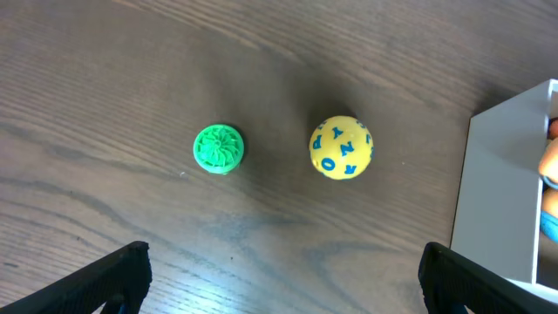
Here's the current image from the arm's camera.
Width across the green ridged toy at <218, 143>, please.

Around 2.0 inches.

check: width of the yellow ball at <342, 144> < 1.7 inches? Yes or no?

No.

